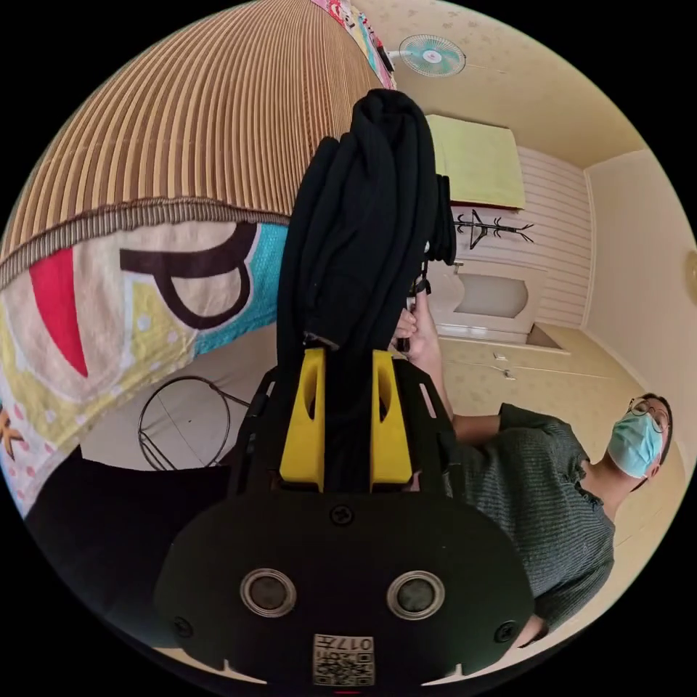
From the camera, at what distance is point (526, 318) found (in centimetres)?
217.8

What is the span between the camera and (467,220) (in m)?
1.818

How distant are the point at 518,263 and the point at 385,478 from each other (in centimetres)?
299.6

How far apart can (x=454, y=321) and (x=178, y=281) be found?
289.0 cm

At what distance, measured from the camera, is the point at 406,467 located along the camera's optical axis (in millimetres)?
64

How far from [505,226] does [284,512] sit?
2916 millimetres

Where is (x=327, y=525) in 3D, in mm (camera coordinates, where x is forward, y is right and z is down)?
(43, -6, 44)

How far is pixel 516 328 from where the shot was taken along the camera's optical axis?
90.87 inches

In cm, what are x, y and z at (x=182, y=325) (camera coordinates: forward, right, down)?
(10.5, -10.7, -1.9)

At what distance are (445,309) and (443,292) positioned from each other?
23.2cm

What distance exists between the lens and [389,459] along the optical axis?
0.067m

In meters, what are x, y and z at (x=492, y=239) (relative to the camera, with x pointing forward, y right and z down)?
(1.848, 1.676, -1.371)

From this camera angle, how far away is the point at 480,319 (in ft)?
7.907

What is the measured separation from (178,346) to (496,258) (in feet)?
9.440

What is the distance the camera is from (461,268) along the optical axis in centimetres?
212.8

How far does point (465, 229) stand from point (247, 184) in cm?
261.3

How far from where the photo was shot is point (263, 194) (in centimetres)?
12.5

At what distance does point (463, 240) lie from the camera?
196.2 centimetres
